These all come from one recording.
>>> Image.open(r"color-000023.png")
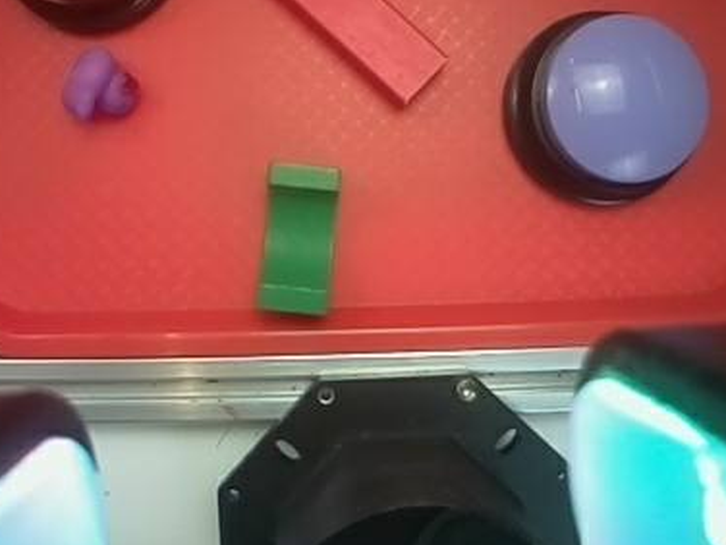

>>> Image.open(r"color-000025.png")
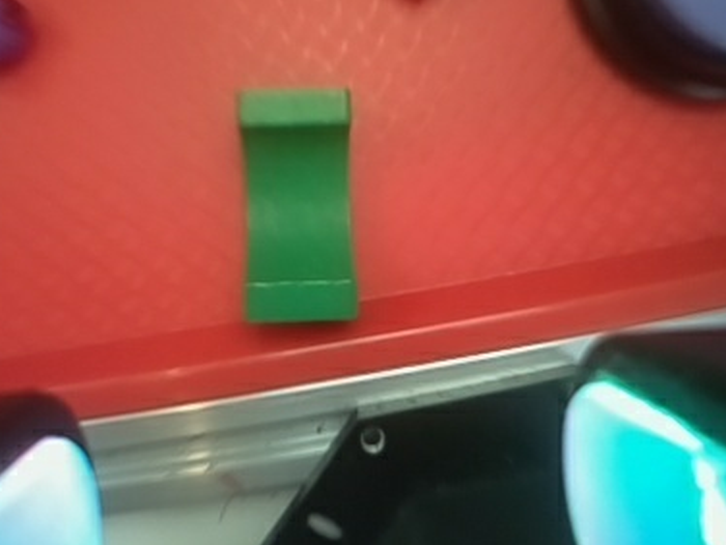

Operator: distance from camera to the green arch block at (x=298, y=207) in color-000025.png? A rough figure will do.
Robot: The green arch block at (x=298, y=207) in color-000025.png lies at roughly 178 mm from the camera.
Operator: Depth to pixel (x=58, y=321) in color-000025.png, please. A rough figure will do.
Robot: The scene depth at pixel (x=58, y=321) in color-000025.png is 194 mm.
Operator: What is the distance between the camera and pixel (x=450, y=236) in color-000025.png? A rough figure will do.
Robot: Relative to the camera, pixel (x=450, y=236) in color-000025.png sits at a depth of 199 mm.
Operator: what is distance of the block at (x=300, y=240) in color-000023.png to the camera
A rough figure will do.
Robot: The scene depth at the block at (x=300, y=240) in color-000023.png is 273 mm.
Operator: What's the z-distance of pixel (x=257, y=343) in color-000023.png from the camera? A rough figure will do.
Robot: Pixel (x=257, y=343) in color-000023.png sits 277 mm from the camera.
